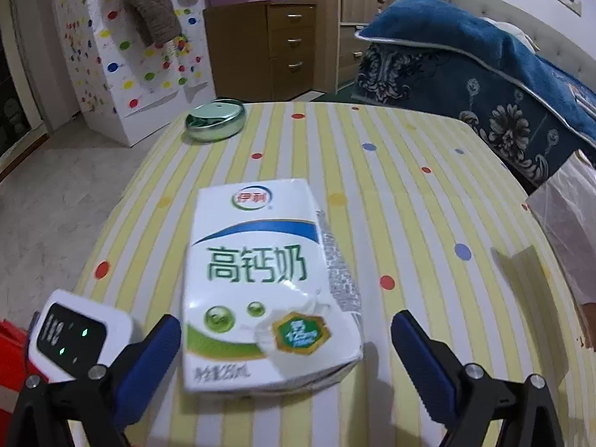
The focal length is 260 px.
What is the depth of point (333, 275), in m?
0.120
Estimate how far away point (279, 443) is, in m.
0.095
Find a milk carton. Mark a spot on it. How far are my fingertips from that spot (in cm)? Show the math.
Where the fingertips would meet: pixel (284, 314), depth ~ 13.1 cm
Milk carton: pixel (272, 316), depth ~ 10.4 cm
Ahead = object depth - fingertip depth = 10.4 - 13.1 = -2.7 cm
Right of the fingertips ~ -0.5 cm
Down from the fingertips ~ -0.6 cm
Straight-line distance = sqrt(ahead**2 + right**2 + down**2) = sqrt((-2.7)**2 + (-0.5)**2 + (-0.6)**2) = 2.8 cm
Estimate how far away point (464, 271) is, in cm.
14.9
